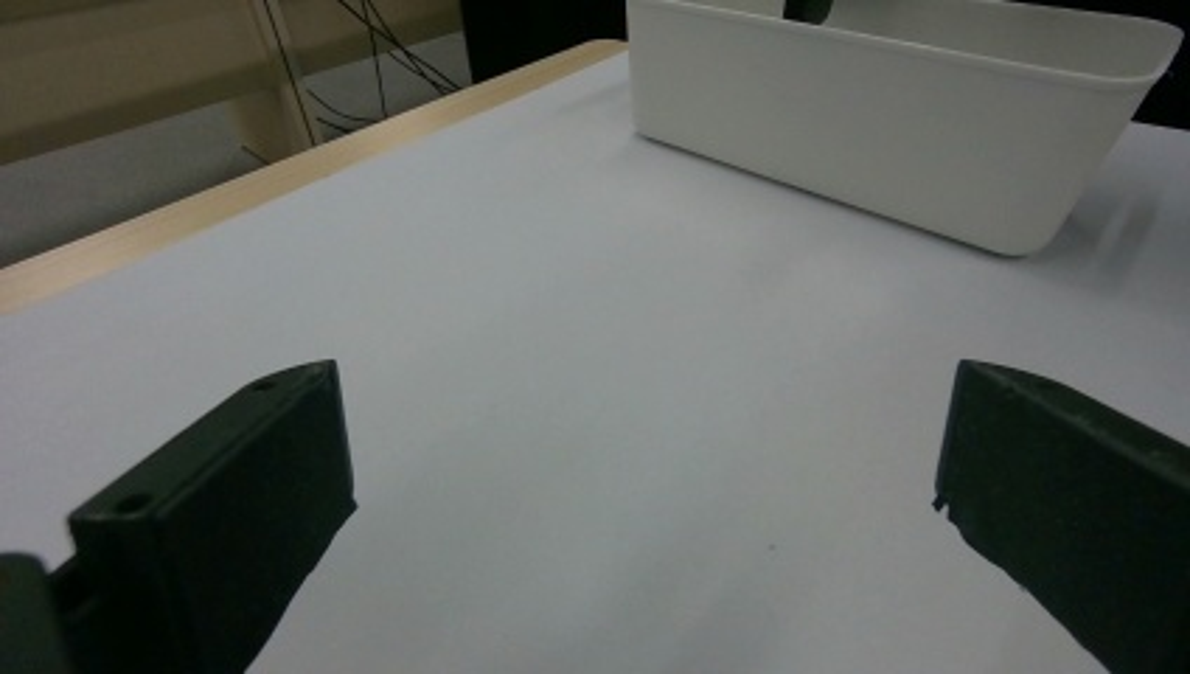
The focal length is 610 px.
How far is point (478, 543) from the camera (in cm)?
20.6
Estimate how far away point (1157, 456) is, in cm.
6.2
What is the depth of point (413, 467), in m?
0.230
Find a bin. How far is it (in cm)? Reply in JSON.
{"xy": [871, 133], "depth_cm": 32.4}
